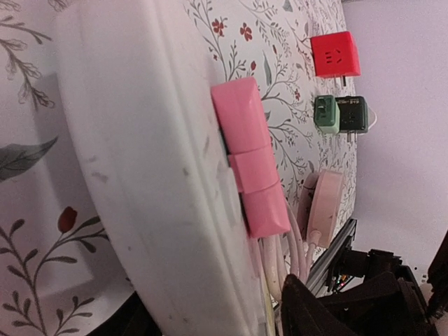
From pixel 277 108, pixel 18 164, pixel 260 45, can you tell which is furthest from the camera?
pixel 277 108

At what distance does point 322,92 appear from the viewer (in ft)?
1.068

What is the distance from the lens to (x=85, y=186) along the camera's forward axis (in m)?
0.091

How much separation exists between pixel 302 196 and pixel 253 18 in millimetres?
200

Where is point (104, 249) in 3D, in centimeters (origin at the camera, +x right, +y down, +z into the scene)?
(-5.4, 3.9, 9.6)

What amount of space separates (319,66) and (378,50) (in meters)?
0.482

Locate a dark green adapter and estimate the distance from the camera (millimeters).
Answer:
(336,114), 291 millimeters

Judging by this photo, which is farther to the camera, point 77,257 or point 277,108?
point 277,108

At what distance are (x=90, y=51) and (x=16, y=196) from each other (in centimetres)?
6.8

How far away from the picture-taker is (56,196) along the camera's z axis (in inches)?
3.16

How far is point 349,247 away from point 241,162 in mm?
588

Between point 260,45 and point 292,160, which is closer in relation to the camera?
point 260,45

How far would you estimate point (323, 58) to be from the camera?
0.945 feet

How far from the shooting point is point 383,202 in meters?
0.594

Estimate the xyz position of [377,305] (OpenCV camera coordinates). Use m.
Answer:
(0.104, 0.094, 0.117)

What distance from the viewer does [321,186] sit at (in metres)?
0.270

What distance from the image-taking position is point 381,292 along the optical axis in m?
0.119

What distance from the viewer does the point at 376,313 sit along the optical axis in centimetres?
12.2
